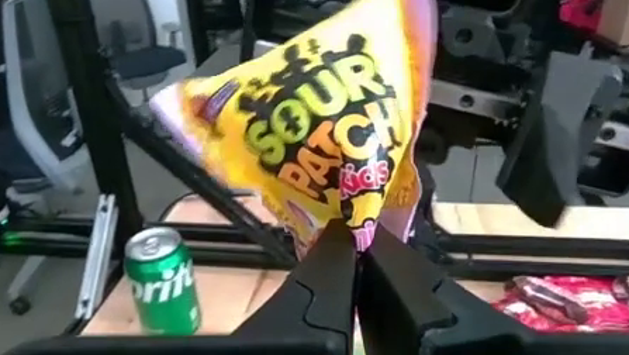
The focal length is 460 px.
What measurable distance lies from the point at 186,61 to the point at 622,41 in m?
2.59

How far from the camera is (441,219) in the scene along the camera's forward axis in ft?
2.30

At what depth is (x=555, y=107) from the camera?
0.16m

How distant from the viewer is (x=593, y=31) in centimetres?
218.8

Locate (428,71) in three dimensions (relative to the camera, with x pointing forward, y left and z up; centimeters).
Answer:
(10.6, -2.7, 2.5)

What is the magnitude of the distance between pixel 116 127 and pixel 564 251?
0.60 meters

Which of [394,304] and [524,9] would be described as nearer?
[394,304]

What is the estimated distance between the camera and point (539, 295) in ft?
1.72

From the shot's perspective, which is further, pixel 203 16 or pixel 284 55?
pixel 203 16

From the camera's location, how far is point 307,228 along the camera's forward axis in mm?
107

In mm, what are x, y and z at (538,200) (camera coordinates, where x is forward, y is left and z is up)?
(135, -67, -7)

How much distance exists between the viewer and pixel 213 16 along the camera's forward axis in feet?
11.66

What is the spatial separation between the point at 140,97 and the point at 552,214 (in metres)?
3.20

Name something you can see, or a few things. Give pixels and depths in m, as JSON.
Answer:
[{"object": "packet", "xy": [328, 119], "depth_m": 0.097}]

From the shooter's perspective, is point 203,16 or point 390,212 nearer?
point 390,212

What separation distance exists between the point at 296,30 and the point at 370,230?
0.14 meters

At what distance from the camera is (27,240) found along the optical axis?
26.92 inches

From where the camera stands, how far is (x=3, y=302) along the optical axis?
1789mm
